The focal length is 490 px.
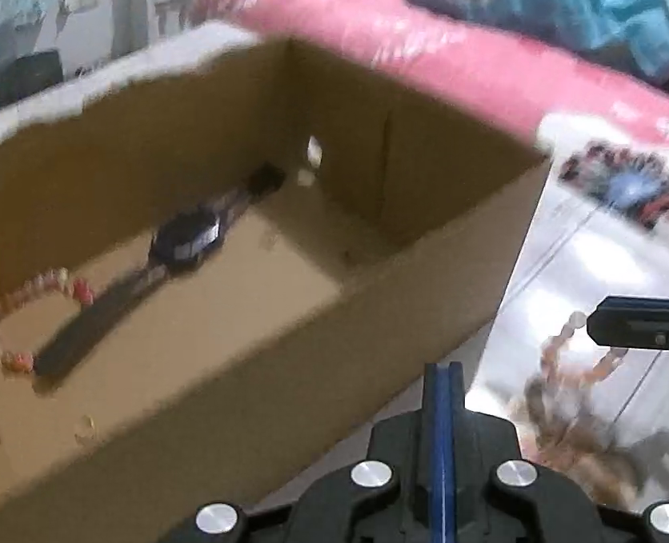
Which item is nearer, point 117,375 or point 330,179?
point 117,375

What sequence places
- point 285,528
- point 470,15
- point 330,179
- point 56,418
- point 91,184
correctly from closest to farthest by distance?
1. point 285,528
2. point 56,418
3. point 91,184
4. point 330,179
5. point 470,15

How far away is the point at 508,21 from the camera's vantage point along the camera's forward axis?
0.62 m

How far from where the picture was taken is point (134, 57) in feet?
2.03

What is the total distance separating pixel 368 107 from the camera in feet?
0.97

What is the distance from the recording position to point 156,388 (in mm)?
246

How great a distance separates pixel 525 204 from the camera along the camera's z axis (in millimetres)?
217

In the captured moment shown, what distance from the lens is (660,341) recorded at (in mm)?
169

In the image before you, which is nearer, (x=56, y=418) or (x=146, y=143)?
(x=56, y=418)

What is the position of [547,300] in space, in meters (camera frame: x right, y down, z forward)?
(0.133, 0.019, 0.288)

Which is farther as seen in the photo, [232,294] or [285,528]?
[232,294]

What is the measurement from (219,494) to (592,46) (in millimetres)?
678

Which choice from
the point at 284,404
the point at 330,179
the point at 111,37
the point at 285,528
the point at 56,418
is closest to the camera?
the point at 285,528

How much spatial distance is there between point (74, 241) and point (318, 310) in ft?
0.77

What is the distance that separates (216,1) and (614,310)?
83.3 centimetres

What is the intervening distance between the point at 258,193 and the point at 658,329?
282 millimetres

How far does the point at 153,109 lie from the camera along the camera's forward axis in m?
0.29

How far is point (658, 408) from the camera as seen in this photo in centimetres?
22.8

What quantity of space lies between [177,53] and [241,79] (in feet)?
1.21

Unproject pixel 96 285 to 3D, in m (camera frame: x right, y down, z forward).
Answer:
(-0.159, 0.010, 0.297)

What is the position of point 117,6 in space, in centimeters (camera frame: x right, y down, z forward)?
(-97.5, -106.9, 170.7)

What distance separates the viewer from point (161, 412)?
12.1 cm

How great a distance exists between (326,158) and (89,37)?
1.95 metres
